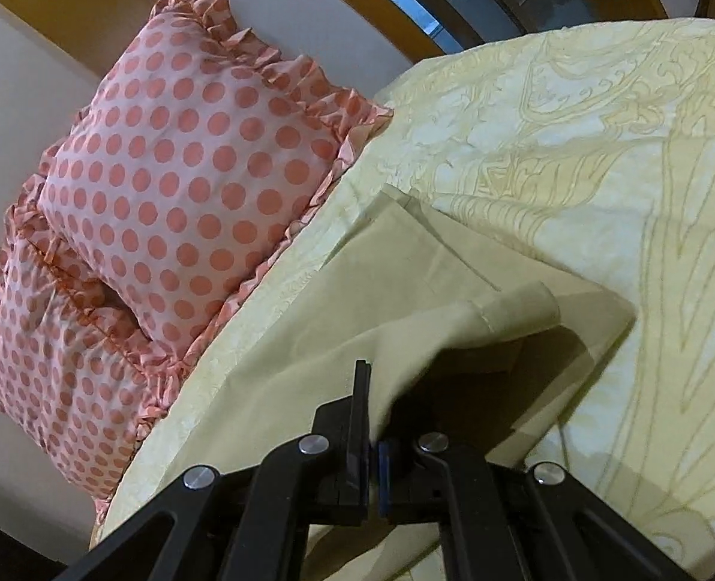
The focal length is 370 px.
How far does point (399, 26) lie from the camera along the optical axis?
0.51 meters

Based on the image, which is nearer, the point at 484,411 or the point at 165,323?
the point at 484,411

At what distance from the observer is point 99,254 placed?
403 mm

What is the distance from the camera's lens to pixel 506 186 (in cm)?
14.7

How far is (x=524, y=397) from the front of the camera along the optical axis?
9.2 cm

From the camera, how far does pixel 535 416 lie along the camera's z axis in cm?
8.7

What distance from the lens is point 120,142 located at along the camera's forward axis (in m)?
0.36

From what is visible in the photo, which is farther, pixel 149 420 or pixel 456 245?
pixel 149 420

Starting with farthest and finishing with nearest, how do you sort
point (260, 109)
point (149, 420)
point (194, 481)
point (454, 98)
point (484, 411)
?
1. point (149, 420)
2. point (260, 109)
3. point (454, 98)
4. point (484, 411)
5. point (194, 481)

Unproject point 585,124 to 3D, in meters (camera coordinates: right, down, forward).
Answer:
(0.098, -0.071, 0.126)

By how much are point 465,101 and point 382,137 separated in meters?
0.11

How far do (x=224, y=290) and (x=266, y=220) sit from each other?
0.341 ft

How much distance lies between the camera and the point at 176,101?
354 millimetres

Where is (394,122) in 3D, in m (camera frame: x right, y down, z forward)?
(0.035, -0.163, 0.331)

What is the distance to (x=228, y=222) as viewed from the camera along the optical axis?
38.4cm

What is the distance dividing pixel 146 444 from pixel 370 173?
1.613 feet

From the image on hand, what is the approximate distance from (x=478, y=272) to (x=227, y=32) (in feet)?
1.72

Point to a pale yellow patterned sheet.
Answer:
[704, 199]

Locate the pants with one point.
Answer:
(422, 295)
